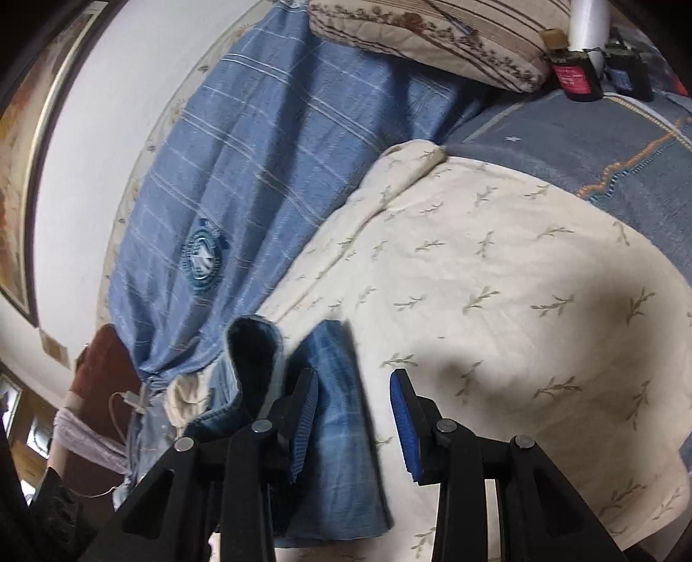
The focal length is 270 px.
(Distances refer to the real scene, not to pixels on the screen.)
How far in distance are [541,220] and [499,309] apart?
0.245 feet

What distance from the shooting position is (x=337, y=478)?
14.3 cm

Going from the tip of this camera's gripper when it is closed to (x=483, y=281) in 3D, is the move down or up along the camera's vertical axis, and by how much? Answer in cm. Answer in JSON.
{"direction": "up", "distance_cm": 5.2}

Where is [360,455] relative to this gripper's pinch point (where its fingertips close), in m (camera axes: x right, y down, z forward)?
(0.005, 0.060, 0.023)

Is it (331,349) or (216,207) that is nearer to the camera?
(331,349)

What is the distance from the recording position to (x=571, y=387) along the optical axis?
92 mm

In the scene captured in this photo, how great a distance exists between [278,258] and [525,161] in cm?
40.0

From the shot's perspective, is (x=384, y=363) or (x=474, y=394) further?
(x=384, y=363)

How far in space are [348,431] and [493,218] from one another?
18.8 cm

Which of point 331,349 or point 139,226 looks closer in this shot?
point 331,349

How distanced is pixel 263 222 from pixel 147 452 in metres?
0.669

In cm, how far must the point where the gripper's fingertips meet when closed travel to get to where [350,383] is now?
6.5

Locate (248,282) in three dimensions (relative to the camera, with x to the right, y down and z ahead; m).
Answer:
(-0.199, -0.044, 0.492)

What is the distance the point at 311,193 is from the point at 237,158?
173 millimetres

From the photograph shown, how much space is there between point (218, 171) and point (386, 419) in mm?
508

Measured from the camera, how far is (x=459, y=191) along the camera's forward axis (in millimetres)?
216

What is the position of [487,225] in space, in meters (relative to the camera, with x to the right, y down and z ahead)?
(0.104, -0.060, 0.177)

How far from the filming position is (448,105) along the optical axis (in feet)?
1.014

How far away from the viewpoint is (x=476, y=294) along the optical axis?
159 millimetres

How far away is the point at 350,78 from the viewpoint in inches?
12.65

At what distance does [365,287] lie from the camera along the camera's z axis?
9.43 inches

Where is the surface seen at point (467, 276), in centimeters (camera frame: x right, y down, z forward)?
(8.1, -2.0, 17.2)

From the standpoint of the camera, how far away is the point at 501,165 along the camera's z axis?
0.191m

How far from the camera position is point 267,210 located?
16.87 inches

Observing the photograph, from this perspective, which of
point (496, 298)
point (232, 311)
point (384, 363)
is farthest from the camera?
point (232, 311)

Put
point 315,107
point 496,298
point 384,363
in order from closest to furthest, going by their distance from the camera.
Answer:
point 496,298
point 384,363
point 315,107

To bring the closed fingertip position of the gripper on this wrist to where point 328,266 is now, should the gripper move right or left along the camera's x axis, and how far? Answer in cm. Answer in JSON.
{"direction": "left", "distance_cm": 2.9}
